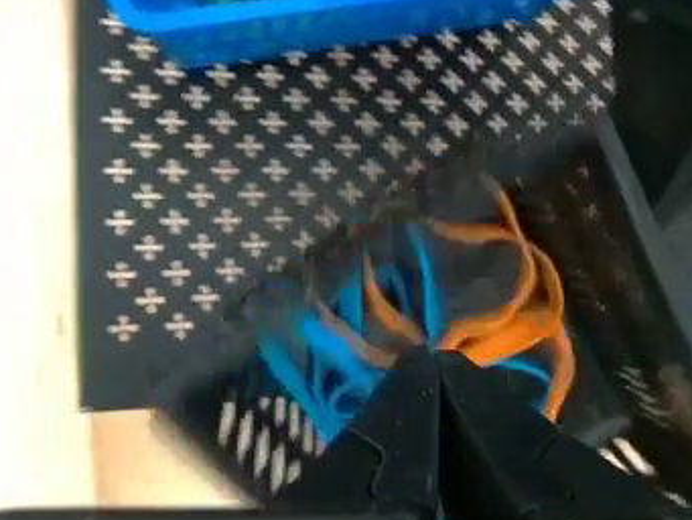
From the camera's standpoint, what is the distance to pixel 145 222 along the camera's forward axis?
202 mm

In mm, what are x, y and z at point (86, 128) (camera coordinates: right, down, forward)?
(-79, -40, 203)

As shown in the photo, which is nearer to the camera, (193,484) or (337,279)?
(337,279)

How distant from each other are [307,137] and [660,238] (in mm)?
117

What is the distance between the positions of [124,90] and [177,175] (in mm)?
31

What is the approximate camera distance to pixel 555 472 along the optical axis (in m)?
0.06

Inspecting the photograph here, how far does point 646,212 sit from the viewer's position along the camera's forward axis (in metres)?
0.20

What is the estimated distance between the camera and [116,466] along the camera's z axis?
0.32 meters

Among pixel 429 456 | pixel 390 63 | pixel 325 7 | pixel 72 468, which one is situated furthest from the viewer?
pixel 72 468

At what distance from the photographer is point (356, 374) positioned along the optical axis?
21.0 cm

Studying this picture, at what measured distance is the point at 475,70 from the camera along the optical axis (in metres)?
0.23

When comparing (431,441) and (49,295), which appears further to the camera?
(49,295)

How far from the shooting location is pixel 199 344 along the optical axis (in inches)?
7.86

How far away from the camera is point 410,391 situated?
0.285 feet

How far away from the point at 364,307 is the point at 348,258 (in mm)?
17

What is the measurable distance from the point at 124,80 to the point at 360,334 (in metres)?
0.11

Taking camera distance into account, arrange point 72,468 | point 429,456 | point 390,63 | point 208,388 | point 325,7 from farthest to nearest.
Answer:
point 72,468
point 390,63
point 208,388
point 325,7
point 429,456

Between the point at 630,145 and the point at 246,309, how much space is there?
0.13 metres

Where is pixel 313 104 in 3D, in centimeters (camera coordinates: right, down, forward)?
(-1.0, -5.1, 21.8)

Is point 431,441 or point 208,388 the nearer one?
point 431,441

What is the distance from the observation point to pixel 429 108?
0.23 meters

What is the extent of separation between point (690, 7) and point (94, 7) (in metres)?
0.18

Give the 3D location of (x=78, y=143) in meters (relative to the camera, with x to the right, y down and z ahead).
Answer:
(-0.081, -0.035, 0.202)
